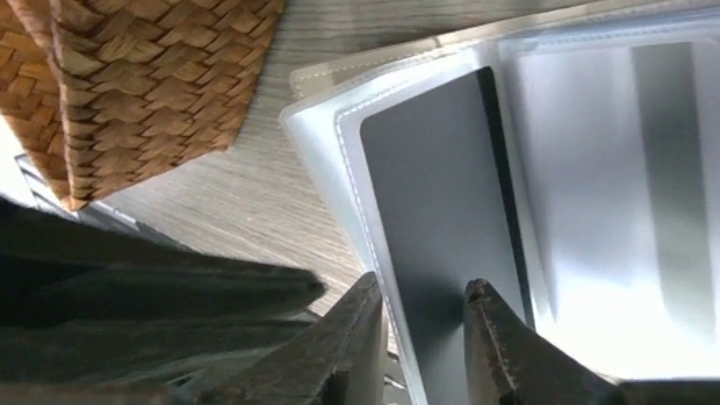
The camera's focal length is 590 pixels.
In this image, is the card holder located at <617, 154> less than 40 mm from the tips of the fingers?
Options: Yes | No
No
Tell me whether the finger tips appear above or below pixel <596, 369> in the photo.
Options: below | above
above
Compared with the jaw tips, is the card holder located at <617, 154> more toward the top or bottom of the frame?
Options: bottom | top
top
